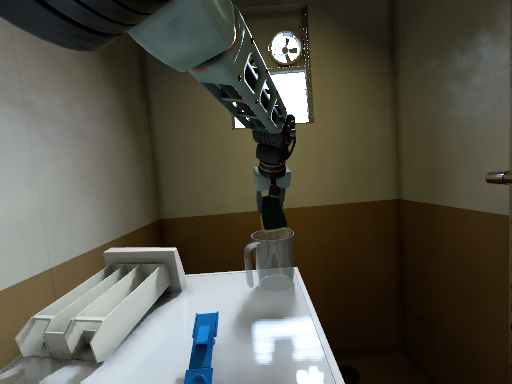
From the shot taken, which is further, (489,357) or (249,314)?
(489,357)

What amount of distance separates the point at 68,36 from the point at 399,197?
4.821 ft

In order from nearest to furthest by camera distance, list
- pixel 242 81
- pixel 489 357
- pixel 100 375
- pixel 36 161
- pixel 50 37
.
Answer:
pixel 50 37 < pixel 242 81 < pixel 100 375 < pixel 36 161 < pixel 489 357

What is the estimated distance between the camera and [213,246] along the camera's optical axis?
124.0cm

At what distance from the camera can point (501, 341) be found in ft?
2.476

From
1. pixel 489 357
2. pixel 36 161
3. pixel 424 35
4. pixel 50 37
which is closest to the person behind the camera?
pixel 50 37

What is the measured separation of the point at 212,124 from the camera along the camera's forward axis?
46.79 inches

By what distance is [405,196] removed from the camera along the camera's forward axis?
1.175 metres

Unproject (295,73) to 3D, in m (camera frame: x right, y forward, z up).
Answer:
(0.239, 1.245, 0.716)

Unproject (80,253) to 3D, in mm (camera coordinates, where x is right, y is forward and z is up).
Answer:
(-565, 664, -198)

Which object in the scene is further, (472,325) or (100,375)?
(472,325)

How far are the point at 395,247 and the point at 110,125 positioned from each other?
1629 mm

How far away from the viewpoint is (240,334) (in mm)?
410

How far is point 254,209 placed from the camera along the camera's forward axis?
1227 millimetres

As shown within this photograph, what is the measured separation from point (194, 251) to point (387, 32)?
168.2 centimetres

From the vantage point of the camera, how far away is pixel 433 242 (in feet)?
3.322

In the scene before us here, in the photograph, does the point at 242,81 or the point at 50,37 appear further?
the point at 242,81

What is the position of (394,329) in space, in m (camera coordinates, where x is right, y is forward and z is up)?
(0.869, 1.293, -0.863)

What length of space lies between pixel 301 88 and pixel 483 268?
117.8cm

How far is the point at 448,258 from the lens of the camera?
939 mm

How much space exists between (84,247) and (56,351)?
1.224 feet

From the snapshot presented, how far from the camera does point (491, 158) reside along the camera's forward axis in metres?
0.738

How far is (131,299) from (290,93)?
49.24 inches
